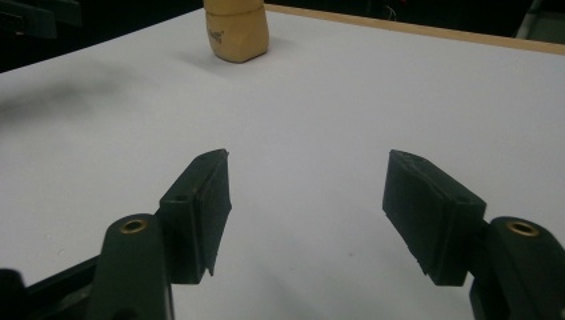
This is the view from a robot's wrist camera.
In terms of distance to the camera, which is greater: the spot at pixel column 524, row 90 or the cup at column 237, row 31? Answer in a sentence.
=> Of the two, the spot at pixel column 524, row 90 and the cup at column 237, row 31, the farther is the cup at column 237, row 31.
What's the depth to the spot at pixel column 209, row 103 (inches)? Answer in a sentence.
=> The distance between the lens and the spot at pixel column 209, row 103 is 11.8 inches.
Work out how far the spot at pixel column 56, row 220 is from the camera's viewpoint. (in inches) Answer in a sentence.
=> The estimated depth of the spot at pixel column 56, row 220 from the camera is 7.9 inches.
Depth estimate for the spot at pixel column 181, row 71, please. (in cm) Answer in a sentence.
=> The camera sees the spot at pixel column 181, row 71 at a depth of 37.0 centimeters.
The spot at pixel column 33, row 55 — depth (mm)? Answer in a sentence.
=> Measured from the camera, the spot at pixel column 33, row 55 is 539 millimeters away.
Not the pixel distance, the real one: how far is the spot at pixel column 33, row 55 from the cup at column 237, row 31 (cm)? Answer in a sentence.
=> The 3D distance between the spot at pixel column 33, row 55 and the cup at column 237, row 31 comes to 45.9 centimeters.
